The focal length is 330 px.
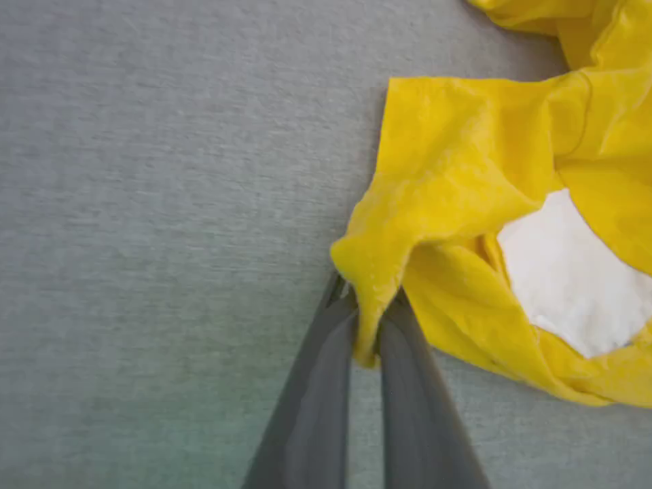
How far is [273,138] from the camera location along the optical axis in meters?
0.12

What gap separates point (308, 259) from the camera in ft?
0.38

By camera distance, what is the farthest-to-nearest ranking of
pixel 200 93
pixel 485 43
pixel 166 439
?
1. pixel 485 43
2. pixel 200 93
3. pixel 166 439

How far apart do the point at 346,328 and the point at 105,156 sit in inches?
3.86

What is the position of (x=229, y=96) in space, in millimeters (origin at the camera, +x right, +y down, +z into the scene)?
(-36, -55, 125)

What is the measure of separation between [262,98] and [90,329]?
9.6 cm

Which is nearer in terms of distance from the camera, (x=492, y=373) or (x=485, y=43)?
(x=492, y=373)

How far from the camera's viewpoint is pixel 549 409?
12.3 cm

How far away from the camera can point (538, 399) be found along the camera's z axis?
0.12 meters

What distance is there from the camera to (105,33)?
0.12m

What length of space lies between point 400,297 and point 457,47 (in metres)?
0.14

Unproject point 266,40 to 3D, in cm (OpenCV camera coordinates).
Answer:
(-2.4, -8.3, 13.3)

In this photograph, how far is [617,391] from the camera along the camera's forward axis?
4.81 inches

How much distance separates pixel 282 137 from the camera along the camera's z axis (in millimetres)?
125

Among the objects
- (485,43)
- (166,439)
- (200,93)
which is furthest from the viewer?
(485,43)

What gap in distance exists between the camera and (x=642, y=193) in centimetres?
14.0

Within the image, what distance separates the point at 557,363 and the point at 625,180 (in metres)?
0.09

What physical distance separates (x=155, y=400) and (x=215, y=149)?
83 mm

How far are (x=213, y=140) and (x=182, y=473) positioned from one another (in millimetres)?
107

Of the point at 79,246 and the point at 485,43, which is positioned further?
the point at 485,43

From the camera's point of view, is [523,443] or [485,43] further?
[485,43]

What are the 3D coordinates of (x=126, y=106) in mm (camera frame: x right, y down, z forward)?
(-69, -48, 118)

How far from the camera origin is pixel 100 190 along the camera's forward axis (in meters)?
0.11
